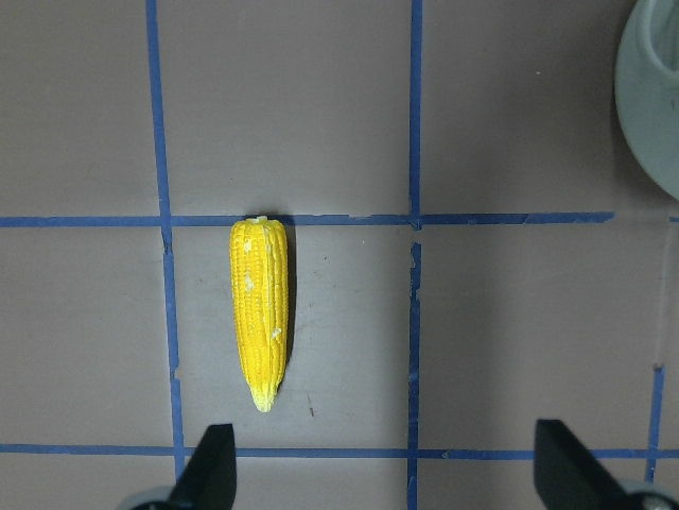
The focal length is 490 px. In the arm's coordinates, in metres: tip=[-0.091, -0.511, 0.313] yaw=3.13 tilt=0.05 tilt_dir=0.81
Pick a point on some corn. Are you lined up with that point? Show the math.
Corn: pixel (258, 247)
Where the gripper would land: (366, 269)
Gap right in the picture ≈ -0.095 m
Gap up in the picture ≈ 0.028 m
Picture right, in the arm's axes = (cos(yaw), sin(yaw)) = (cos(3.13), sin(3.13)) = (-1.000, 0.012)
Picture up, in the arm's axes = (-sin(yaw), cos(yaw)) = (-0.012, -1.000)
Move = gap right × picture right + gap up × picture up = -0.095 × (-1.000, 0.012) + 0.028 × (-0.012, -1.000) = (0.095, -0.029) m
Target = tip + move = (-0.091, -0.511) + (0.095, -0.029) = (0.004, -0.540) m
Length of the move = √(0.095² + (-0.029)²) = 0.099 m
Lined up (within 0.02 m)? 0.099 ≥ 0.02, so no
